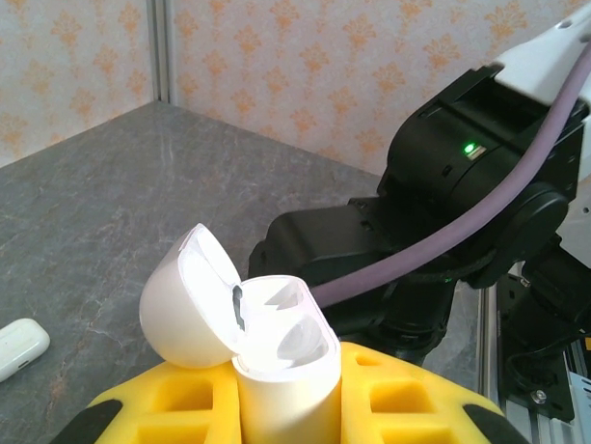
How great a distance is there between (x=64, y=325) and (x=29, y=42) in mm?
452

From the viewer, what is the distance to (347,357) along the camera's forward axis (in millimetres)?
76

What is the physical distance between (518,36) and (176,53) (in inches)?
25.23

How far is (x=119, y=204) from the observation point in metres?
0.536

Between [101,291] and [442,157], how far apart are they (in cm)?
38.3

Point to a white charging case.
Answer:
(282, 374)

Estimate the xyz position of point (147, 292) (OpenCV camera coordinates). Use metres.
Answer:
(-0.026, 0.012, 0.066)

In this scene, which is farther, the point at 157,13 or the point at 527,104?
the point at 157,13

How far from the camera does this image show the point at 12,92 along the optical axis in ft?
1.844

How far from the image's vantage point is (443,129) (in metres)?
0.190

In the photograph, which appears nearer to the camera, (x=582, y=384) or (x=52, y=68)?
(x=582, y=384)

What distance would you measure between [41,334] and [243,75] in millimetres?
605

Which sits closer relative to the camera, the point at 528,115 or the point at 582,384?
the point at 528,115

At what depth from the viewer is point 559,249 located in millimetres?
377

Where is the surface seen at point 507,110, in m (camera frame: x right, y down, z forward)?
(0.103, -0.054, 0.184)

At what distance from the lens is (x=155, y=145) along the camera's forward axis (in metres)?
0.676

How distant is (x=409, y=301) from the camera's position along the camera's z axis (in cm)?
21.8

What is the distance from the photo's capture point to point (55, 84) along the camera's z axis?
0.623m
